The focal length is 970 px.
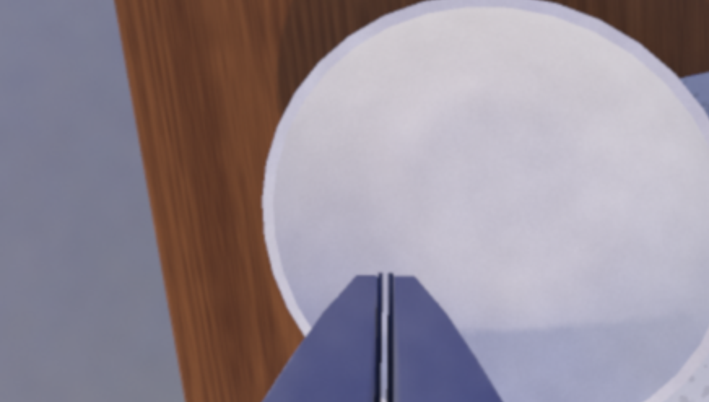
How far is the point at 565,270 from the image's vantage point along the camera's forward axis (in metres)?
0.270

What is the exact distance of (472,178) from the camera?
0.269 m

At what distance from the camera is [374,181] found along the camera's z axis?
0.905 ft

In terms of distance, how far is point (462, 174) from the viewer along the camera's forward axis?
27.0cm

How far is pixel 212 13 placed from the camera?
0.280 metres

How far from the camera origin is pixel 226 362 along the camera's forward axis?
0.320 meters

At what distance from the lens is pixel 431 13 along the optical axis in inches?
9.09

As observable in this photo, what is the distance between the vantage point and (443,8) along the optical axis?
0.229 metres
